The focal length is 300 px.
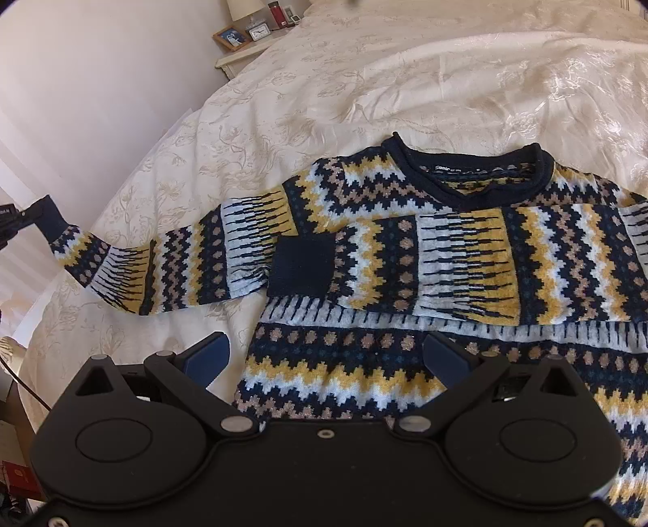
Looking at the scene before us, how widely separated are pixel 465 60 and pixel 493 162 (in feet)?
1.033

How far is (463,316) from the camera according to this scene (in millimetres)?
220

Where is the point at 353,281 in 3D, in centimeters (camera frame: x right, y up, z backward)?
(2.4, -1.3, -28.2)

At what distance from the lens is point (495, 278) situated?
0.230 m

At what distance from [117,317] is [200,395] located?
40.4 centimetres

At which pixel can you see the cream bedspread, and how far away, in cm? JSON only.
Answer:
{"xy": [405, 72], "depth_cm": 45.9}

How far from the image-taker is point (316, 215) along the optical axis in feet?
1.104

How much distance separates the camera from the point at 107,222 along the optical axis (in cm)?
47.0

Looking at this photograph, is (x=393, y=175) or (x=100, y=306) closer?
(x=393, y=175)

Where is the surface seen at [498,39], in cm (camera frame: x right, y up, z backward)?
(37.1, 49.3, -43.7)

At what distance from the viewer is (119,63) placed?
2.936 ft

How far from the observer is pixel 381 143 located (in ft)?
1.128

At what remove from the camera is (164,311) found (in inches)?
13.51

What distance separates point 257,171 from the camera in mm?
431

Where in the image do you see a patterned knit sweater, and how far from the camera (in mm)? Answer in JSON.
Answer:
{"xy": [425, 259], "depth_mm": 264}

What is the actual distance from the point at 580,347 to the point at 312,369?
0.742 feet

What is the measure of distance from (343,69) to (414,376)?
618 mm

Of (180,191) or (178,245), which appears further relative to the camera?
(180,191)

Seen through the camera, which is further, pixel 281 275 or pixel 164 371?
pixel 281 275
